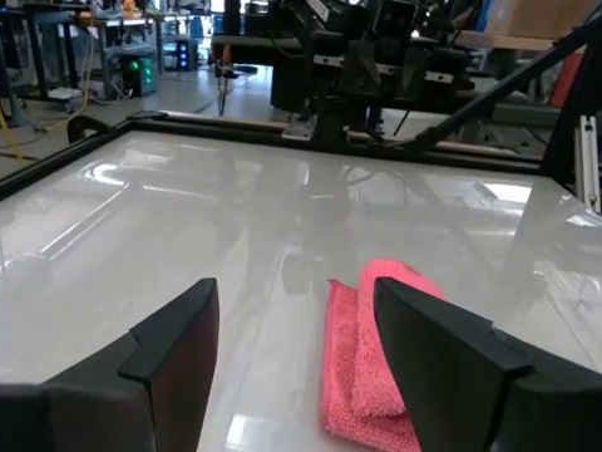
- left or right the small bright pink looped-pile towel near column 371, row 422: right
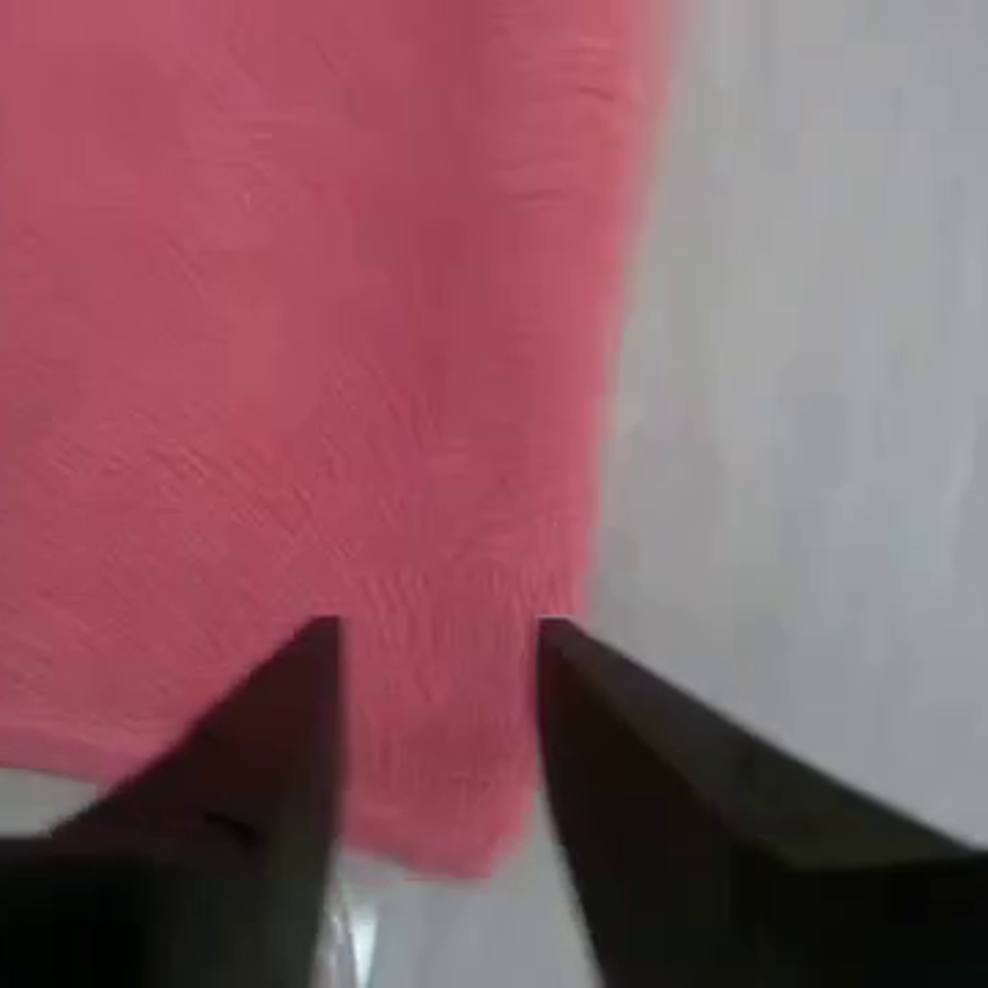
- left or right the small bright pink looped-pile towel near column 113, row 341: left
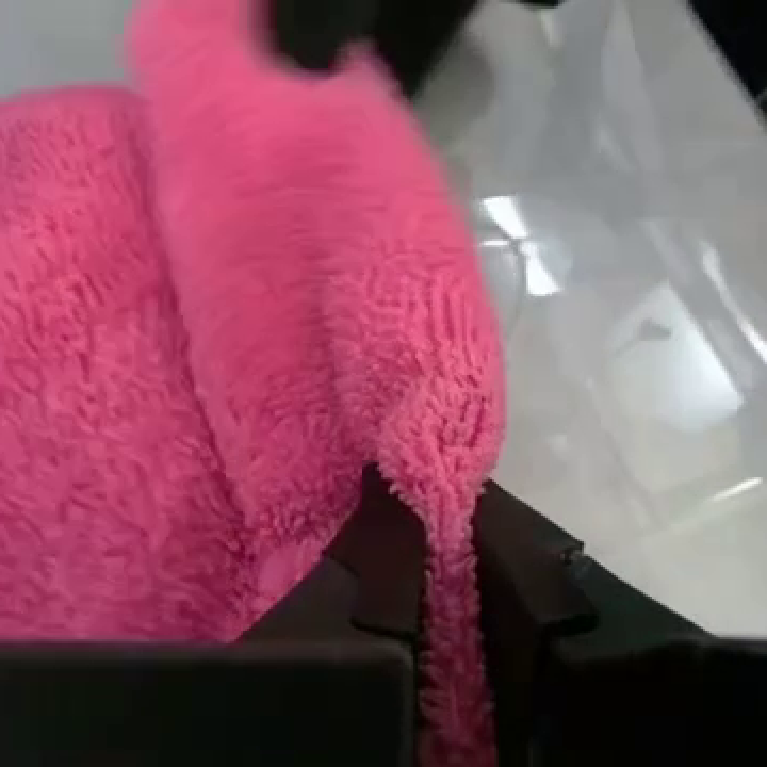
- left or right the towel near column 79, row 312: left
